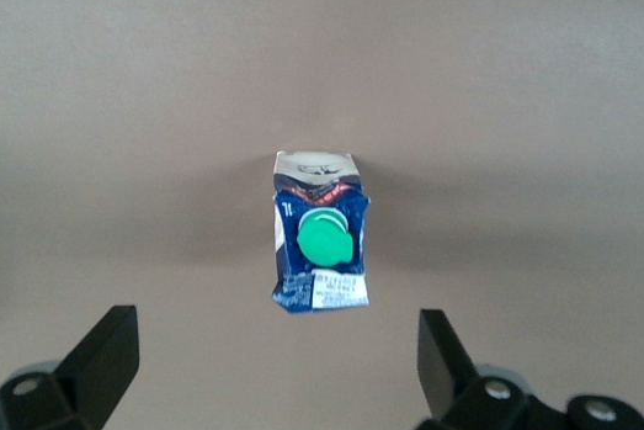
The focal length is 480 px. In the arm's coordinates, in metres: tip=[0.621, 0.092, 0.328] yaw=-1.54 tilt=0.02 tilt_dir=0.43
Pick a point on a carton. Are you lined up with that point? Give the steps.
Carton: at (319, 244)
Spot straight below the gripper: (297, 220)
Offset right in the image ≈ 0.014 m
Offset up in the image ≈ -0.012 m
Image right, in the arm's axes = (cos(yaw), sin(yaw)) = (cos(-1.54), sin(-1.54)) = (0.031, -1.000)
Image up, in the arm's axes = (-sin(yaw), cos(yaw)) = (1.000, 0.031)
Move = offset right * image right + offset up * image up = 0.014 * (0.031, -1.000) + (-0.012) * (1.000, 0.031) = (-0.012, -0.014) m
Target = tip + move = (0.621, 0.092) + (-0.012, -0.014) = (0.609, 0.078) m
Distance to move = sqrt((-0.012)^2 + (-0.014)^2) = 0.018 m
Lined up (within 0.02 m)? 0.018 < 0.02, so yes
